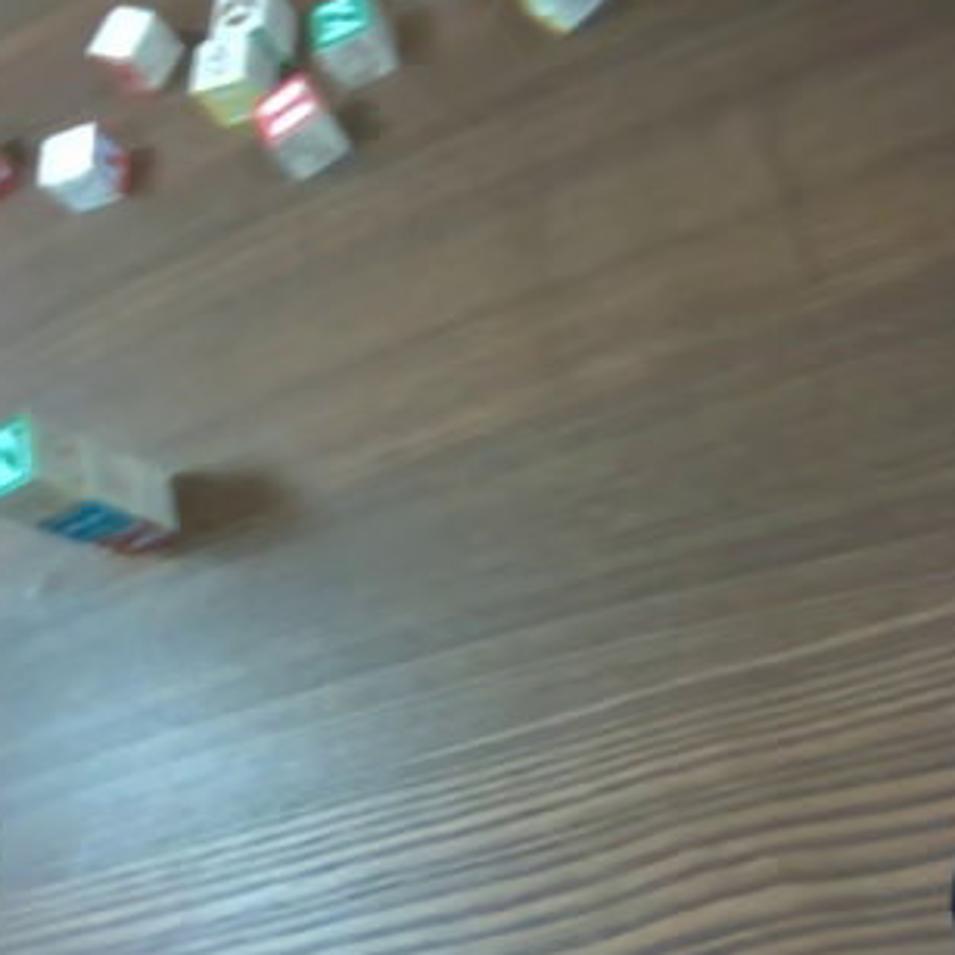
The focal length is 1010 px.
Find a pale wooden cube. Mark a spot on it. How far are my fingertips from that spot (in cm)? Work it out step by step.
Where the fingertips would meet: at (467, 843), depth ≈ 9.5 cm
Pale wooden cube: at (138, 45), depth ≈ 53.8 cm
Forward = object depth − fingertip depth = 53.8 − 9.5 = 44.3 cm
Right of the fingertips ≈ -17.7 cm
Down from the fingertips ≈ -26.4 cm
Total distance = √(forward² + right² + down²) = √(44.3² + (-17.7)² + (-26.4)²) = 54.5 cm
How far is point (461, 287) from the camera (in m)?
0.44
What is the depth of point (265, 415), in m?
0.46
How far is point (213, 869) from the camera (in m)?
0.39
